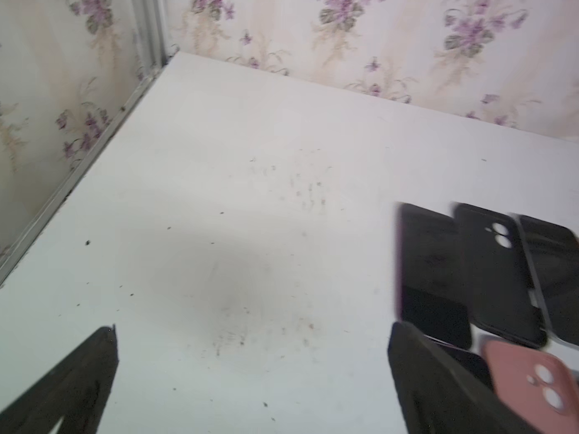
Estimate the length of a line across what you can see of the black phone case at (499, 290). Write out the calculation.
Real size ~ 15.3 cm
Edge pixels: (478, 207), (512, 341)
Apparent size = sqrt((512 - 478)**2 + (341 - 207)**2) = 138 px
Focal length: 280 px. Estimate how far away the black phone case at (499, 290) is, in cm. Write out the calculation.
Depth = focal length * real size / apparent size = 280 * 15.3 / 138 = 31.0 cm
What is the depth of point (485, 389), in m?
0.065
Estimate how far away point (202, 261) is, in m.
0.295
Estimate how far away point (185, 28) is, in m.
0.527
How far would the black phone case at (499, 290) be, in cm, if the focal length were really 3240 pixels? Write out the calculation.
Depth = focal length * real size / apparent size = 3240 * 15.3 / 138 = 359.2 cm
